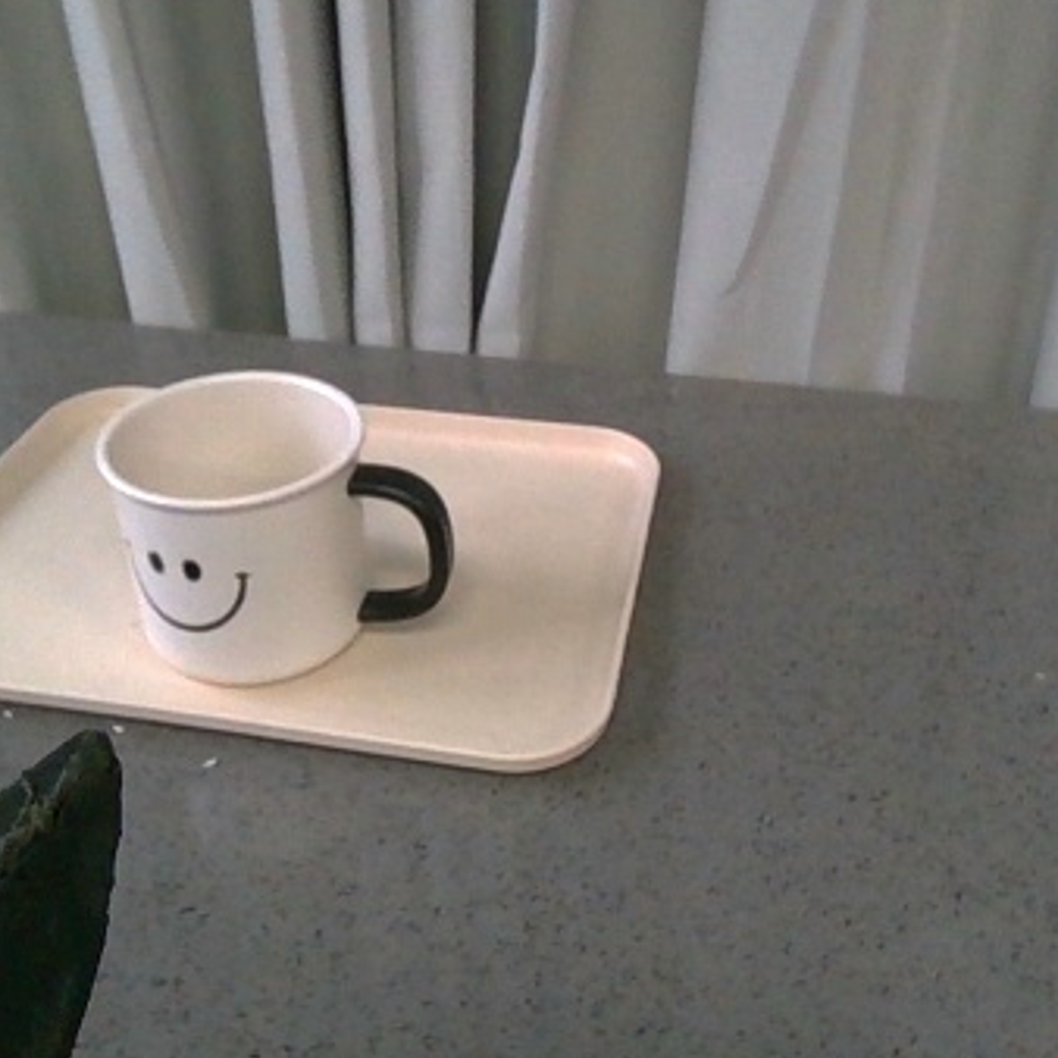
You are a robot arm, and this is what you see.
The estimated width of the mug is 10.2 cm.
